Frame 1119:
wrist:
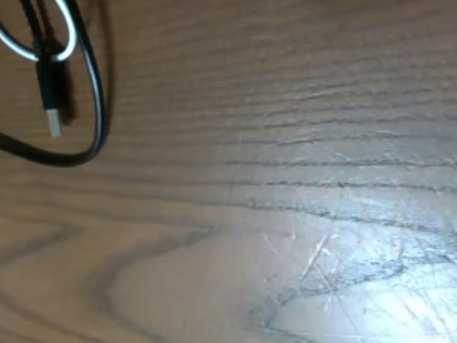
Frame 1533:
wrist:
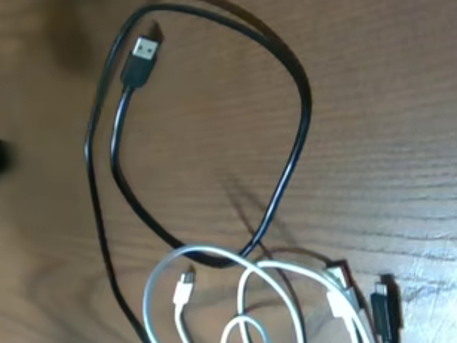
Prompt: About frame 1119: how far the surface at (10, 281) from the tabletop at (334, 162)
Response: around 22 centimeters

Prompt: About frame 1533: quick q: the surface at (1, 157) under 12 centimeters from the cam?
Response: nope

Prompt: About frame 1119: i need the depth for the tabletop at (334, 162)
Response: around 18 centimeters

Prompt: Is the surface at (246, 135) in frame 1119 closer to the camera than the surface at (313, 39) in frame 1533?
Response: yep

